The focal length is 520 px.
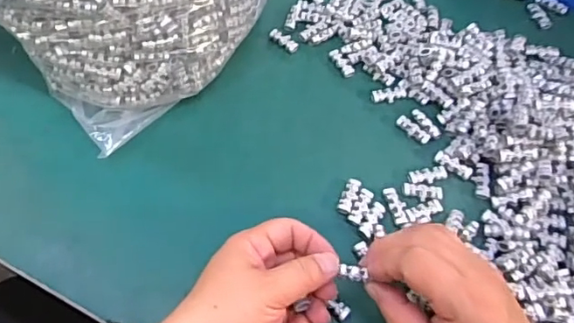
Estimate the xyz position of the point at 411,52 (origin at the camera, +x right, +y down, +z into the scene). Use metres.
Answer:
(0.113, -0.102, 0.499)

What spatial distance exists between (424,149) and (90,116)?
0.287 m

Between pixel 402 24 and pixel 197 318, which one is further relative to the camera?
pixel 402 24

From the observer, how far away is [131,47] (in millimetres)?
393

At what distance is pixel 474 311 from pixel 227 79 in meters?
0.273

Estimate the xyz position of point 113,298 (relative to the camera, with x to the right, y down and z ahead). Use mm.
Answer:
(-128, 99, 380)

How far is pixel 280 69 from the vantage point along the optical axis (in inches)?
19.31

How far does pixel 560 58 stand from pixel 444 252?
28.5 cm

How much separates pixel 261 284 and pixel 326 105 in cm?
19.8

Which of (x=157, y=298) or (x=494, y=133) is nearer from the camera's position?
(x=157, y=298)

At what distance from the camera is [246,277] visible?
1.077 feet

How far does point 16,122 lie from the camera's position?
1.401 feet

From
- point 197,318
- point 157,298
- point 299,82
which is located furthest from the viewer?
point 299,82

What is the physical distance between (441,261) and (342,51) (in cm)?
23.8

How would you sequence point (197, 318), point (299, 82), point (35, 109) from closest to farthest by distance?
point (197, 318), point (35, 109), point (299, 82)

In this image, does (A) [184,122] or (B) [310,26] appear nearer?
(A) [184,122]

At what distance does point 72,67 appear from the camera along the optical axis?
0.398 m

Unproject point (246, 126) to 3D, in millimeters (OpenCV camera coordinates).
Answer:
(-36, -31, 457)

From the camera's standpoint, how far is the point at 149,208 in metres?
0.413

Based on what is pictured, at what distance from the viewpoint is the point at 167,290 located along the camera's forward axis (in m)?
0.387

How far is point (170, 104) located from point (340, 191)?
0.530ft

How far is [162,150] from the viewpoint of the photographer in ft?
1.406

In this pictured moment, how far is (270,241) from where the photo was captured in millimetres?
359
